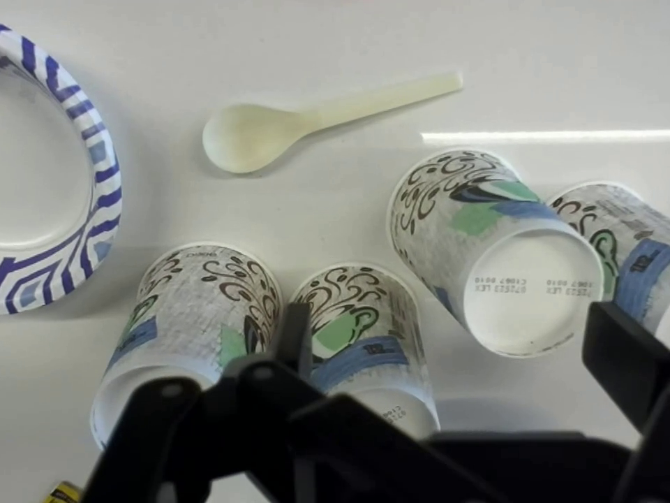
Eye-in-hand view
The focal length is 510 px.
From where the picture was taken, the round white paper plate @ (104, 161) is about 10 in away.
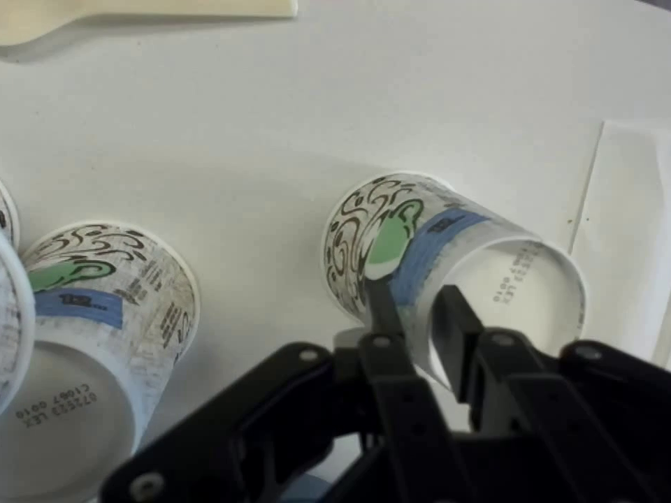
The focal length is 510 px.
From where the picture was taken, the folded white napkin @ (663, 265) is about 13 in away.
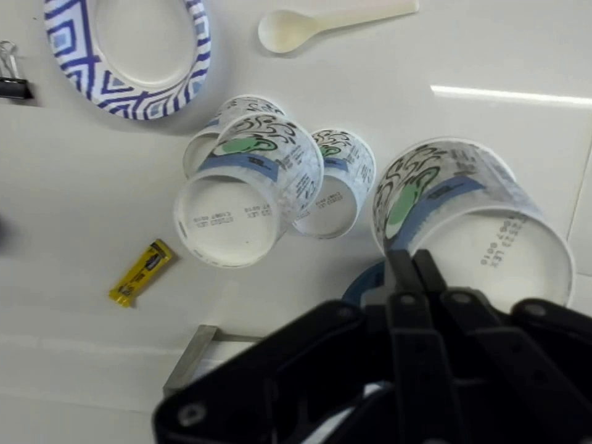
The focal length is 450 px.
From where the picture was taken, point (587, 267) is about 19 in away.
